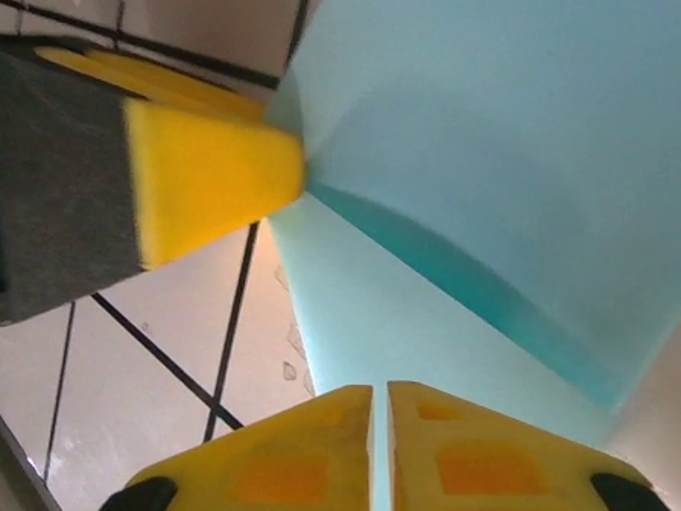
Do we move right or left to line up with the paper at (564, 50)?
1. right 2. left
1.
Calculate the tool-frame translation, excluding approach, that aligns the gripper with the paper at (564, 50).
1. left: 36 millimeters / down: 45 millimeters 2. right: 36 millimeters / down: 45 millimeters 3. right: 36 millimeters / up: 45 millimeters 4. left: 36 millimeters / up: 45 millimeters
3.
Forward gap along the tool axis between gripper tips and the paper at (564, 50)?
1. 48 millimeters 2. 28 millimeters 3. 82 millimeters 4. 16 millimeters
1.
